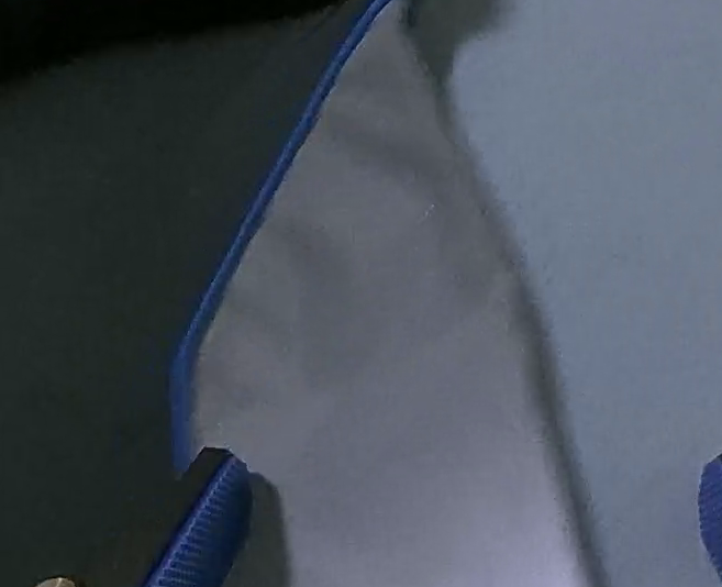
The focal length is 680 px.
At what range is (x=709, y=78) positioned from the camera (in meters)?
0.150

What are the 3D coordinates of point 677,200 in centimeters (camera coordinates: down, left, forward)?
(-2.0, -6.8, 13.5)

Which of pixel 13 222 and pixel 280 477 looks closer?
pixel 280 477

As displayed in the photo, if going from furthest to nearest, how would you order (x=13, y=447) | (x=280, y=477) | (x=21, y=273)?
(x=21, y=273) > (x=13, y=447) > (x=280, y=477)

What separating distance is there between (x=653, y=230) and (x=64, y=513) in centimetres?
14.2

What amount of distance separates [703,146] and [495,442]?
8.4 cm

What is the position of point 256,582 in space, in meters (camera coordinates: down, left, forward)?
(0.053, 0.021, 0.118)

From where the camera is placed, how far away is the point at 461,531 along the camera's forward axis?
0.113 m

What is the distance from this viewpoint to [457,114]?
16.2 centimetres

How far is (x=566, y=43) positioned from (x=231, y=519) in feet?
0.463

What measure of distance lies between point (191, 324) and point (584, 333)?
0.084 meters

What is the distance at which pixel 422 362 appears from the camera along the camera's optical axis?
0.131 m

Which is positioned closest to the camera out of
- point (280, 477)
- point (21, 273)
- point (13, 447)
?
point (280, 477)

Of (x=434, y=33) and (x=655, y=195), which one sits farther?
(x=434, y=33)

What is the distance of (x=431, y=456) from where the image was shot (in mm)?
121

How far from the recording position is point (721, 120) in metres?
0.143

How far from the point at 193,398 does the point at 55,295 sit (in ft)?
0.176

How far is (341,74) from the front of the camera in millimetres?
178

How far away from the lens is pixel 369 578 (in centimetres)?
11.3

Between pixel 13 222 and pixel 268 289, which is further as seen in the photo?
pixel 13 222

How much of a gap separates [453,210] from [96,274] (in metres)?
0.090

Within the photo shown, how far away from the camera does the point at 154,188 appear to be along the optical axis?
0.566 feet

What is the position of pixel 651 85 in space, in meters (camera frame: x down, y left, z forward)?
(-0.052, -0.071, 0.153)
